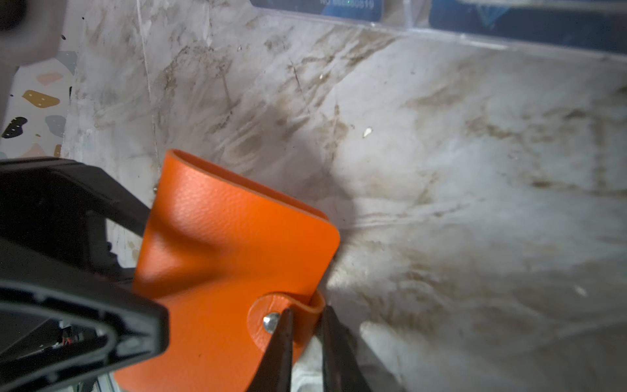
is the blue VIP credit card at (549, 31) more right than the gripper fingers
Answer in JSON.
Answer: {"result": true}
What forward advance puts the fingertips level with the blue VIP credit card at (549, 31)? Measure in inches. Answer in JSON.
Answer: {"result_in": 0.4}
